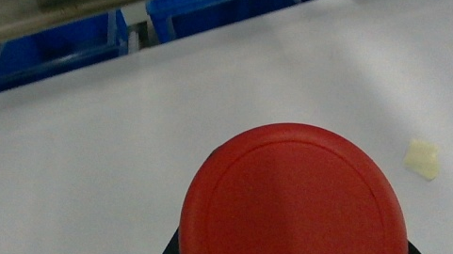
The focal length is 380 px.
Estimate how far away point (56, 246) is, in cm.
28.6
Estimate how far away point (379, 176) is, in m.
0.069
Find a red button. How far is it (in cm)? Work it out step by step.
Position in the image: (295, 230)
Opposite edges: (181, 221), (403, 221)
Span in pixels = 403 - 181 = 222 px
Real span ~ 3.8 cm
Distance from the camera = focal length * real span / span in pixels = 380 * 3.8 / 222 = 6.5 cm
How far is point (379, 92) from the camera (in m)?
0.343
